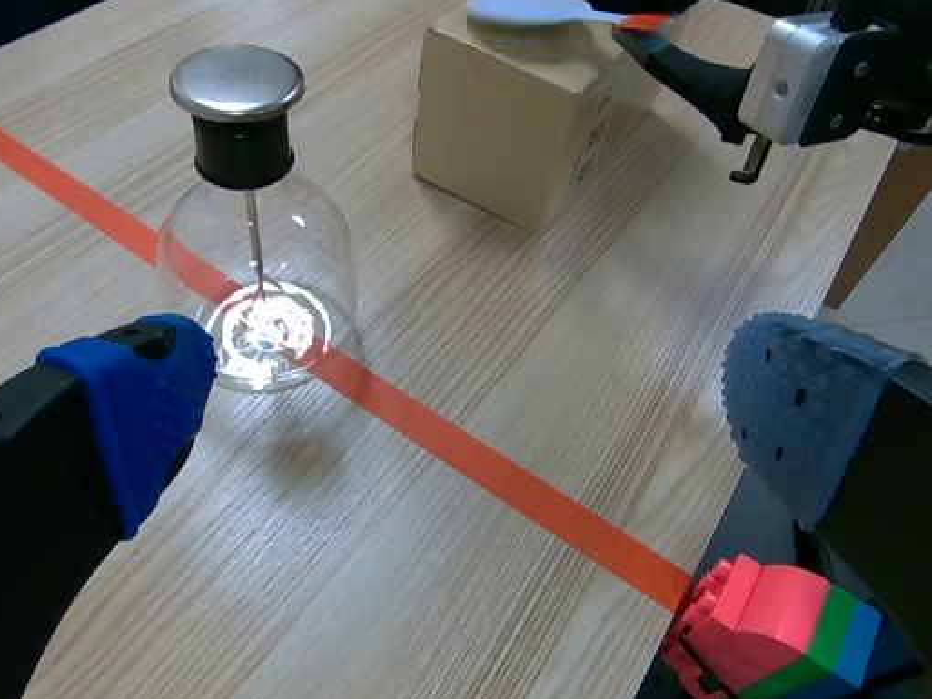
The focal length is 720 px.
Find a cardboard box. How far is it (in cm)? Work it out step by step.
Location: (520, 111)
Edges: (518, 224), (545, 29)
Size in the image = sqrt((545 - 518)^2 + (224 - 29)^2) = 197 px
True size: about 11.2 cm
Distance from the camera = focal length * true size / size in the image = 720 * 11.2 / 197 = 40.9 cm
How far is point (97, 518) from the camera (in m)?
0.092
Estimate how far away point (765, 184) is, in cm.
48.7
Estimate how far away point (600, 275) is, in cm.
42.4
